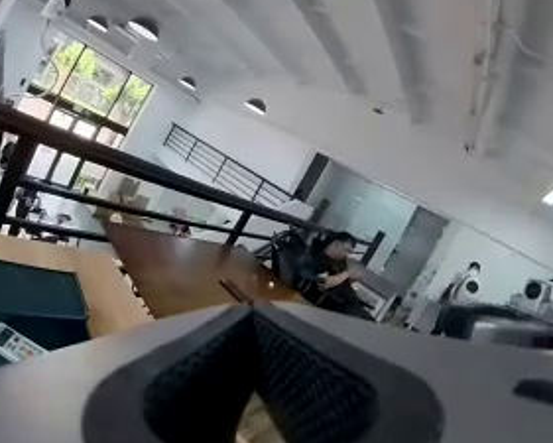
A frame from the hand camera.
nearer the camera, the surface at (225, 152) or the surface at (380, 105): the surface at (380, 105)
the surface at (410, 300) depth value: 573 cm
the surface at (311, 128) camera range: 617 cm
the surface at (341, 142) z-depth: 597 cm
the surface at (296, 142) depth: 642 cm
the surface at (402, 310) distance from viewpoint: 578 cm
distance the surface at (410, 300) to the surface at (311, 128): 400 cm
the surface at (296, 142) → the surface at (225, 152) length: 170 cm
